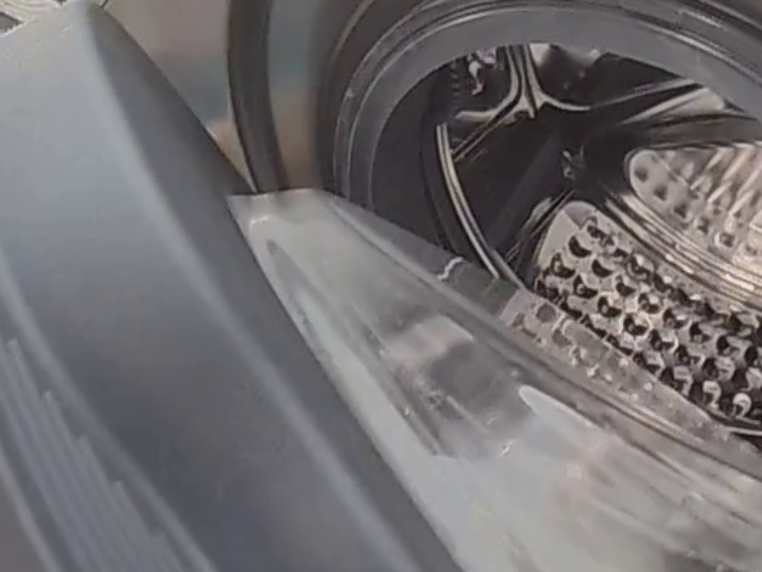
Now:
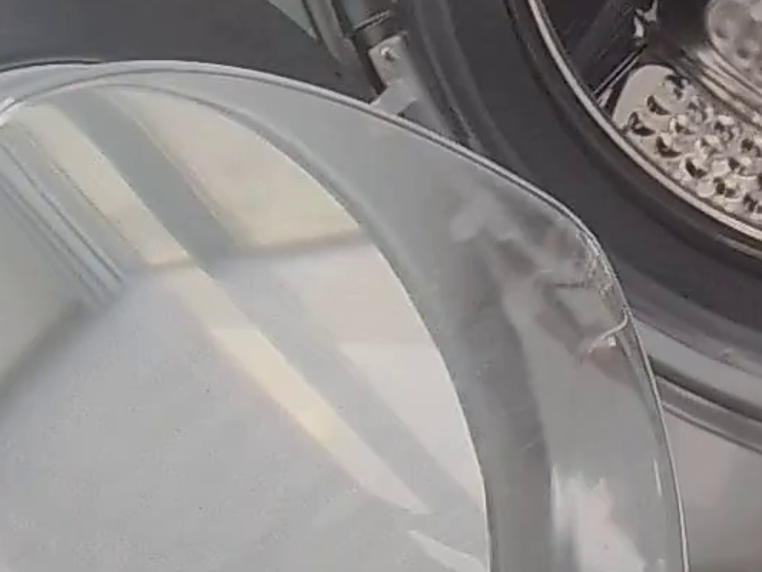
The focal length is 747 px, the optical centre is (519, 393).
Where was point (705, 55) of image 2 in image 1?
[626, 197]
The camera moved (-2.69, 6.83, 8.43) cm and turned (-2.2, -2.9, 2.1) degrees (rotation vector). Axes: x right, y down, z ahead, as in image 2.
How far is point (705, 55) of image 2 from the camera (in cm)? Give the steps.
Same point in image 1: (626, 197)
Lens distortion: too large to triangulate
Estimated depth ≈ 53.8 cm
